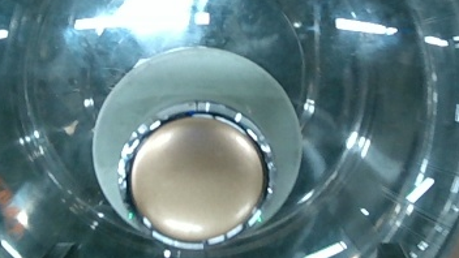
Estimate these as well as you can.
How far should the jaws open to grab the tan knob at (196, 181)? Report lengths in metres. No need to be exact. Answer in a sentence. In reality, the tan knob at (196, 181) is 0.04 m wide.
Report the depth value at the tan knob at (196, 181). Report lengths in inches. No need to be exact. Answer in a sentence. The tan knob at (196, 181) is at a depth of 6 in.
